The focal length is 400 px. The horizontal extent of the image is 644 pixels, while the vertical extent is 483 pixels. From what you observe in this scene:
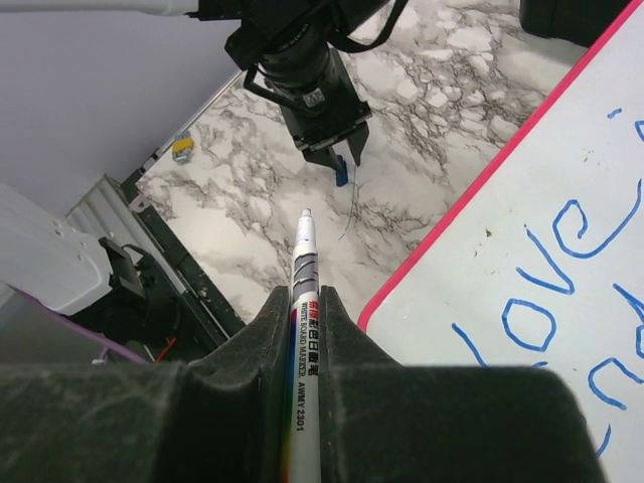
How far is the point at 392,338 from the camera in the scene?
0.844ft

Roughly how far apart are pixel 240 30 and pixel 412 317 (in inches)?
9.02

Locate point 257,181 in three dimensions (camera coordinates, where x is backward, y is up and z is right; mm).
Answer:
(-535, 84, -91)

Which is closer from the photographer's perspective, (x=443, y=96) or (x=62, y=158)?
(x=443, y=96)

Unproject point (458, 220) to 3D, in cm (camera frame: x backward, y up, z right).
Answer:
(-25.5, 1.5, 8.6)

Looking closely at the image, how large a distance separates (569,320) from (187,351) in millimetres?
395

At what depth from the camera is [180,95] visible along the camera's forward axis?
2.088 feet

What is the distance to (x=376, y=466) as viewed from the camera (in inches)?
1.23

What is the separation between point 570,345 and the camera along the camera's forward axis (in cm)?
25.6

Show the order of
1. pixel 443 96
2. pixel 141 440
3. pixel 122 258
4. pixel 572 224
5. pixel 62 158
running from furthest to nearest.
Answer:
pixel 62 158, pixel 443 96, pixel 122 258, pixel 572 224, pixel 141 440

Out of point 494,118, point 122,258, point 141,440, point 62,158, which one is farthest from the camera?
point 62,158

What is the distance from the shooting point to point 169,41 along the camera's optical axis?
57.5 cm

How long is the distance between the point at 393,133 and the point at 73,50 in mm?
427

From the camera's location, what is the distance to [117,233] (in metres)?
0.59

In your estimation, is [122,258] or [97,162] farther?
[97,162]

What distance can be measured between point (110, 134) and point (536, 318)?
24.51 inches

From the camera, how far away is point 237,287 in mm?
486

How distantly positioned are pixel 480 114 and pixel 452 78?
0.07 meters

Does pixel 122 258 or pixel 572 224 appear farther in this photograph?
pixel 122 258

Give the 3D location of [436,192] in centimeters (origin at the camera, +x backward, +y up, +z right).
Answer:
(-44.4, 5.7, 12.5)

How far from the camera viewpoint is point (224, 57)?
0.64 meters

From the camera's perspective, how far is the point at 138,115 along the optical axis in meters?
0.61

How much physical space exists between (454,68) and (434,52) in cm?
4.0
